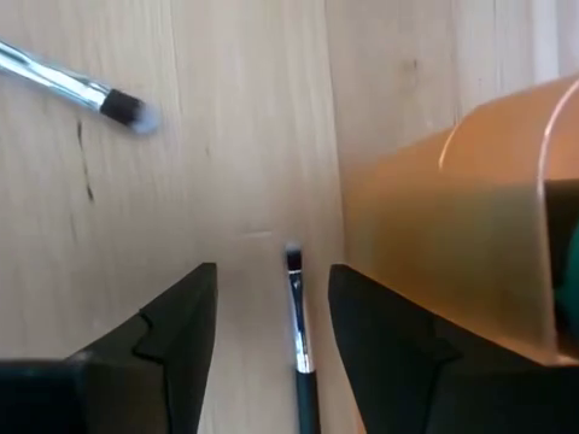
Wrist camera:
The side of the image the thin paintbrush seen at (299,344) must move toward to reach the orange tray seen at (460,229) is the right.
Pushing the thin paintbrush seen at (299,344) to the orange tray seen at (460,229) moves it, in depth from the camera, closer
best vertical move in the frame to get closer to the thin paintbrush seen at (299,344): down
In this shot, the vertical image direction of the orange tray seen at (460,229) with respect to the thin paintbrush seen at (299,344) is up.
